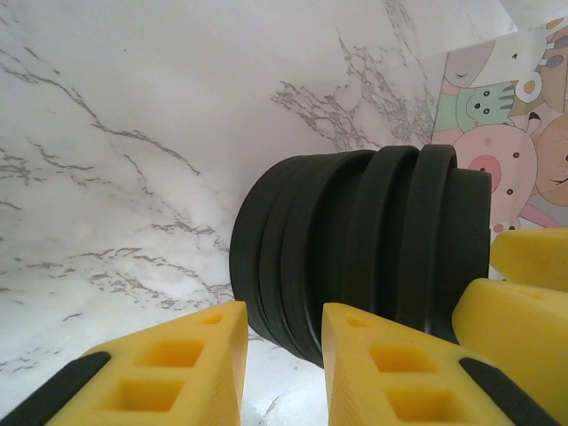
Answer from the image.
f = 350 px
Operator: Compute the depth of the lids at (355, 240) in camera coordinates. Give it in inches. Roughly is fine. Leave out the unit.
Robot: 4
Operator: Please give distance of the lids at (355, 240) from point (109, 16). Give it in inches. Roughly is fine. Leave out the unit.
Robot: 4
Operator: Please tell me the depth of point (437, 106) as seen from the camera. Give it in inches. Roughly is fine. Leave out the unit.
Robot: 10
